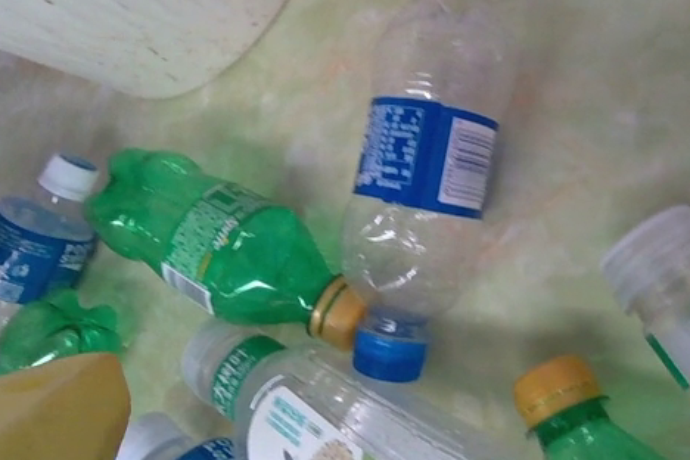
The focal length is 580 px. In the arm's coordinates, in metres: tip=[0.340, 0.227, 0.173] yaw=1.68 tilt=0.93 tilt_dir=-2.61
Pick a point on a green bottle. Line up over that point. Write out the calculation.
Green bottle: pixel (235, 249)
Where the gripper would land: (593, 376)
Gap right in the image ≈ -0.143 m
Gap up in the image ≈ 0.057 m
Image right, in the arm's axes = (cos(yaw), sin(yaw)) = (cos(1.68), sin(1.68)) = (-0.109, 0.994)
Image up, in the arm's axes = (-sin(yaw), cos(yaw)) = (-0.994, -0.109)
Move = gap right × image right + gap up × image up = -0.143 × (-0.109, 0.994) + 0.057 × (-0.994, -0.109) = (-0.041, -0.148) m
Target = tip + move = (0.340, 0.227) + (-0.041, -0.148) = (0.299, 0.079) m
Length of the move = √((-0.041)² + (-0.148)²) = 0.154 m
Lined up to begin with (within 0.02 m)? 0.154 ≥ 0.02, so no
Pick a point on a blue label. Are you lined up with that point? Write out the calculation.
Blue label: pixel (428, 149)
Where the gripper would land: (593, 376)
Gap right in the image ≈ -0.043 m
Gap up in the image ≈ 0.083 m
Image right, in the arm's axes = (cos(yaw), sin(yaw)) = (cos(1.68), sin(1.68)) = (-0.109, 0.994)
Image up, in the arm's axes = (-sin(yaw), cos(yaw)) = (-0.994, -0.109)
Move = gap right × image right + gap up × image up = -0.043 × (-0.109, 0.994) + 0.083 × (-0.994, -0.109) = (-0.078, -0.052) m
Target = tip + move = (0.340, 0.227) + (-0.078, -0.052) = (0.262, 0.175) m
Length of the move = √((-0.078)² + (-0.052)²) = 0.094 m
Lined up (within 0.02 m)? 0.094 ≥ 0.02, so no
